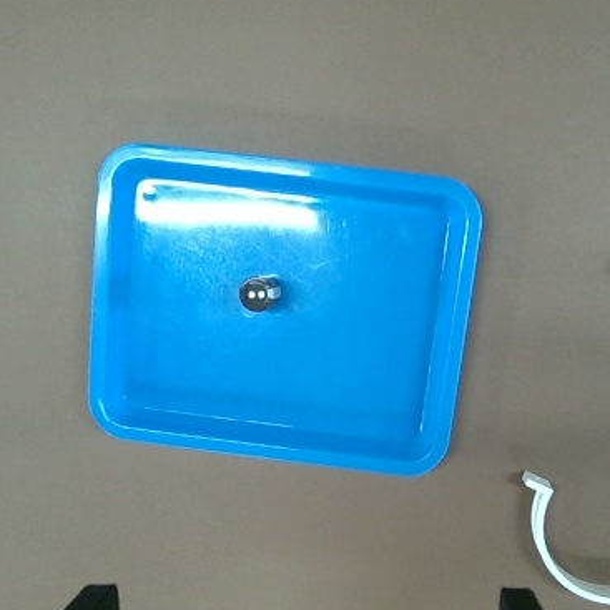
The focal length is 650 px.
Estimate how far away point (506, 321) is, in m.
0.589
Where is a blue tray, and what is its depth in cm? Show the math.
Pixel: (338, 374)
Edge pixels: (94, 288), (463, 330)
Apparent span = sqrt((463 - 94)^2 + (330 - 288)^2) = 371 px
Real span ≈ 33.2 cm
Depth = focal length * real span / apparent span = 650 * 33.2 / 371 = 58.2 cm
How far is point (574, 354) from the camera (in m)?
0.592
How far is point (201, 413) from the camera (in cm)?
61.8
